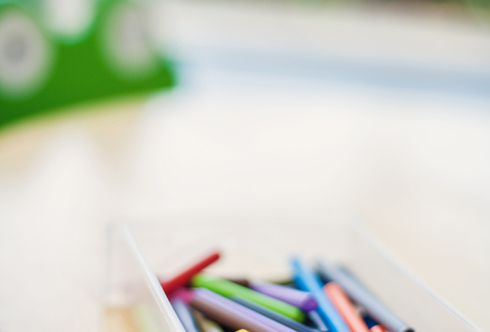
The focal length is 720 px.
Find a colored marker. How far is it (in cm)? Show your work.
Position in the image: (246, 293)
Edges: (194, 277), (303, 315)
Apparent span = √((303 - 194)² + (315 - 277)²) = 115 px
Physical span ≈ 7.7 cm
Distance = focal length × physical span / apparent span = 720 × 7.7 / 115 = 48.2 cm
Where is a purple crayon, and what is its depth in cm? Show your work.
Position in the image: (286, 294)
Edges: (249, 283), (317, 305)
Apparent span = √((317 - 249)² + (305 - 283)²) = 71 px
Physical span ≈ 4.7 cm
Distance = focal length × physical span / apparent span = 720 × 4.7 / 71 = 47.7 cm
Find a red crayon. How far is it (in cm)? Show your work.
Position in the image: (188, 274)
Edges: (163, 290), (218, 253)
Apparent span = √((218 - 163)² + (290 - 253)²) = 66 px
Physical span ≈ 4.5 cm
Distance = focal length × physical span / apparent span = 720 × 4.5 / 66 = 49.1 cm
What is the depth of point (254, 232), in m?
0.588
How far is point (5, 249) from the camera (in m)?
0.559
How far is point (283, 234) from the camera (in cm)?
59.8
